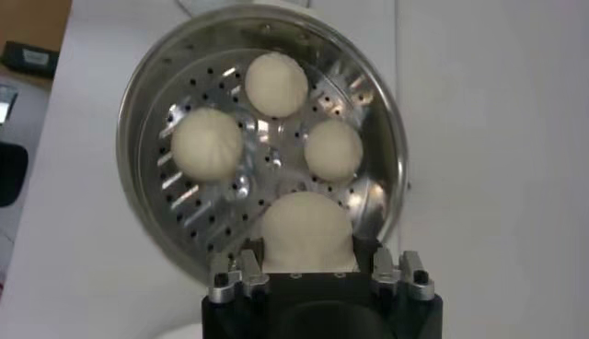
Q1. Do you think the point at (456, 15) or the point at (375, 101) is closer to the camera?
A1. the point at (375, 101)

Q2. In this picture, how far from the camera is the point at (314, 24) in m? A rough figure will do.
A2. approximately 0.34 metres

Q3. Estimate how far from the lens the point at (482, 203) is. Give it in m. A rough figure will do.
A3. approximately 0.60 metres

